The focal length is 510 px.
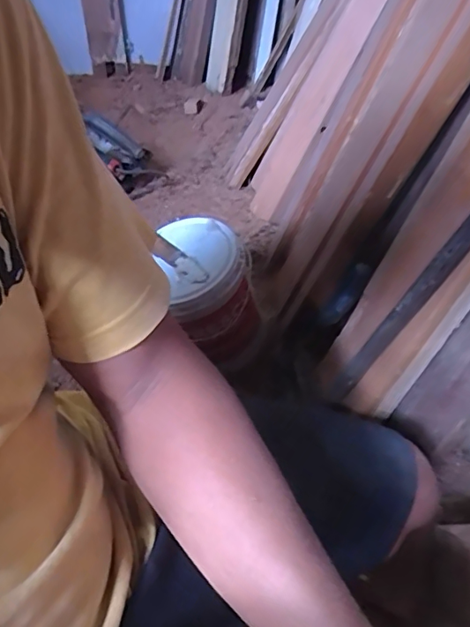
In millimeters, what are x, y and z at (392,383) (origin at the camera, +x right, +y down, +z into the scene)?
(192, 85, 621)

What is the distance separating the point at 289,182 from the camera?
1155mm

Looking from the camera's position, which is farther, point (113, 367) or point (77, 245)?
point (113, 367)

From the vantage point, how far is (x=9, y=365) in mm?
242

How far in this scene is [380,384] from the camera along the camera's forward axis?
626mm

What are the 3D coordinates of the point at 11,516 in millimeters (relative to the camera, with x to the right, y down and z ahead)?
(-112, 101, 248)

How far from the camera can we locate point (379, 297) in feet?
2.282

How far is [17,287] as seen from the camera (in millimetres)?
239

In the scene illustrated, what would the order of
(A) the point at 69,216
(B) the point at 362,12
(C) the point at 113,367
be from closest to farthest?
(A) the point at 69,216
(C) the point at 113,367
(B) the point at 362,12

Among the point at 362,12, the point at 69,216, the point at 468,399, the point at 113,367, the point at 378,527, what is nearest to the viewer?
the point at 69,216

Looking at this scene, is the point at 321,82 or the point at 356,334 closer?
the point at 356,334

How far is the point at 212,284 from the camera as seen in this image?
0.716 m

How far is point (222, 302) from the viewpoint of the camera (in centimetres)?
71.6

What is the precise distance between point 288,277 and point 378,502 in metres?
0.493

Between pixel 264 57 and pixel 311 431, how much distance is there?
1.692 metres

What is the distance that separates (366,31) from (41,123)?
0.920 m

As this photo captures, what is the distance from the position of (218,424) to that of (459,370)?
1.407ft

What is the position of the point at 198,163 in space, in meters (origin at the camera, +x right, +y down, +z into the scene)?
(-0.102, -0.419, 1.438)

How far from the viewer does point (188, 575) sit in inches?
13.70

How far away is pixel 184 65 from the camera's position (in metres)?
2.048

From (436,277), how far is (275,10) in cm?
162.5

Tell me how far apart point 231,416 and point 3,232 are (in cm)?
17.4

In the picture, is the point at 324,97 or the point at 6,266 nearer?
the point at 6,266
